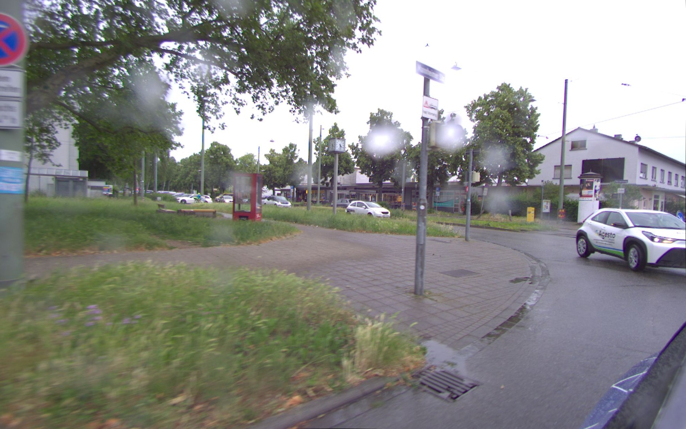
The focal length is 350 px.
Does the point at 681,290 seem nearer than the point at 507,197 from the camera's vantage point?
Yes

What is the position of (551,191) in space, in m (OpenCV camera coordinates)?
(22.13, -1.87, 36.92)

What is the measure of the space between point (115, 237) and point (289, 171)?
5710cm

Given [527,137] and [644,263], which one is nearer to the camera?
[644,263]

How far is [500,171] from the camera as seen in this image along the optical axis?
3744cm

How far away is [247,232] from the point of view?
11.4 metres

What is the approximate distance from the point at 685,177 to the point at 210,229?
5730cm

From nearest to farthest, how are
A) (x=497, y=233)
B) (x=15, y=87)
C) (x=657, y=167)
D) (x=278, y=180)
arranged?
1. (x=15, y=87)
2. (x=497, y=233)
3. (x=657, y=167)
4. (x=278, y=180)

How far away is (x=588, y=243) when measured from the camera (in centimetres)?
1099

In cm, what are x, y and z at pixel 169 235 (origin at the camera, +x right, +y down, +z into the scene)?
(-495, 71, 1041)

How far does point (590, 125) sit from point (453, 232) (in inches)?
1183

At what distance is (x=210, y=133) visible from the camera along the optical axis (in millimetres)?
18079

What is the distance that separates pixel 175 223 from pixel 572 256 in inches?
482

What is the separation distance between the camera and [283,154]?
65.1 m

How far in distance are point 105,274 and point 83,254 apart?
3.46 m

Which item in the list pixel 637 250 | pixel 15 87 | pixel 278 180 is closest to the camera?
pixel 15 87

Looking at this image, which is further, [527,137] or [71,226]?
[527,137]

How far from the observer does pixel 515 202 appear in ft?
124

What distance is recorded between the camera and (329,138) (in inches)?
840

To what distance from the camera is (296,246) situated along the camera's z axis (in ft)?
32.3

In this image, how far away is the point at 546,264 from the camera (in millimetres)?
9476

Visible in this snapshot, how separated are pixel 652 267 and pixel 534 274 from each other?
3.18 m

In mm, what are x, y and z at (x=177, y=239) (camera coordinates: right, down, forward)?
(-4478, 786, 9866)
